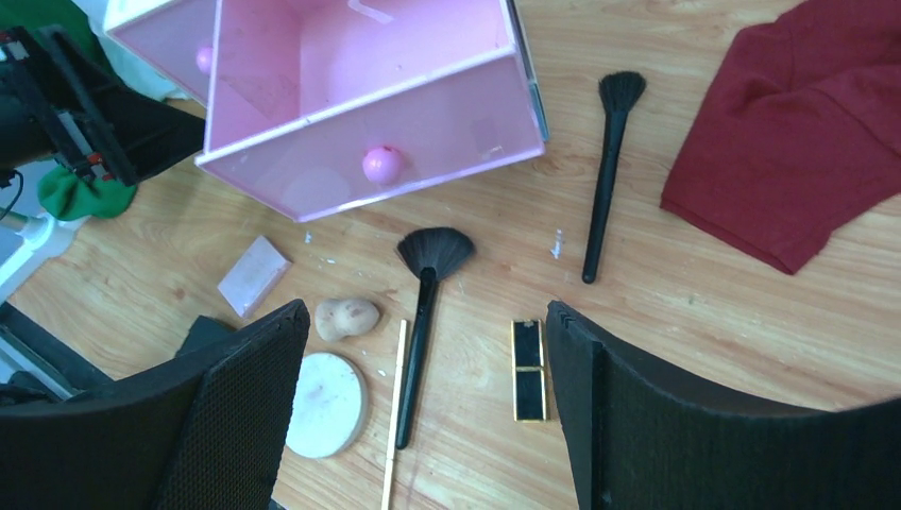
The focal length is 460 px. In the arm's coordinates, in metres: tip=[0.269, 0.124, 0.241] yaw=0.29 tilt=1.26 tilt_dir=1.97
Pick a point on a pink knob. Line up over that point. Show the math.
Pink knob: pixel (383, 162)
Spot straight below the gripper: (531, 378)
Offset right in the picture: about -0.035 m
Offset up in the picture: about 0.080 m
Picture right, in the arm's axes = (cos(yaw), sin(yaw)) = (cos(0.29), sin(0.29)) = (0.958, 0.286)
Picture up, in the arm's axes = (-sin(yaw), cos(yaw)) = (-0.286, 0.958)
Move = offset right * picture right + offset up * picture up = -0.035 * (0.958, 0.286) + 0.080 * (-0.286, 0.958) = (-0.056, 0.067) m
New position = tip + move = (0.269, 0.124) + (-0.056, 0.067) = (0.213, 0.191) m
Length of the move = sqrt((-0.056)^2 + 0.067^2) = 0.087 m
Lined up before moving (within 0.02 m)? 0.087 >= 0.02, so no
